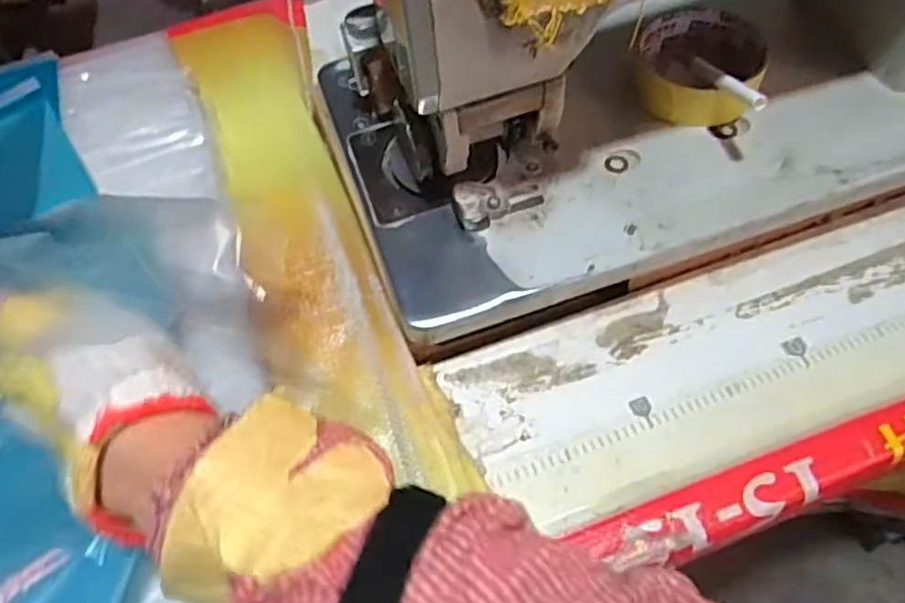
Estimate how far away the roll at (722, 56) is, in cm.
46.6
